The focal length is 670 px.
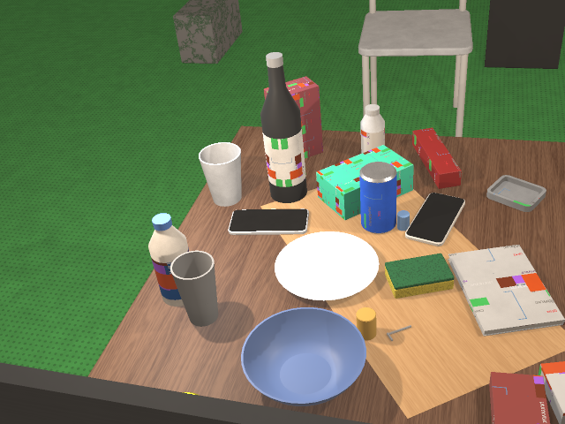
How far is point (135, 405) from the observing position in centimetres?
55.9

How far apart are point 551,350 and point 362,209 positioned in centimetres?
40.7

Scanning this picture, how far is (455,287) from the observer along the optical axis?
44.22 inches

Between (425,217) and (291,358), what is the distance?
409mm

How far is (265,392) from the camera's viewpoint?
0.945 metres

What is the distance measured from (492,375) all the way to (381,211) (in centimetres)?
38.0

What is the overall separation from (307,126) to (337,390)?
659 mm

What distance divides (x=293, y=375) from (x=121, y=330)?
1.013 ft

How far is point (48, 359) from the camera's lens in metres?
2.103

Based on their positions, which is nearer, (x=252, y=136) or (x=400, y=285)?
(x=400, y=285)

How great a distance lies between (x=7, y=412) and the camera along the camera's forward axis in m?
0.623

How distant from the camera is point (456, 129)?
2785 millimetres

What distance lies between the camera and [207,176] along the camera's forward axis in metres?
1.334

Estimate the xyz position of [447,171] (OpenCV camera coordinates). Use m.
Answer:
(0.326, -0.079, 1.334)

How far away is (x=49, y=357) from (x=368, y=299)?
1355 mm

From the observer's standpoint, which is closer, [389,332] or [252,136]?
[389,332]

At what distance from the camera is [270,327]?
1.038 metres

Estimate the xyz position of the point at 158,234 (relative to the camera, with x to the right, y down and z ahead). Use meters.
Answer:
(-0.199, 0.036, 1.080)

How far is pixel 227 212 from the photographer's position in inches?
53.37

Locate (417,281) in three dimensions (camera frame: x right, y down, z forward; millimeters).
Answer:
(221, 113, 1105)
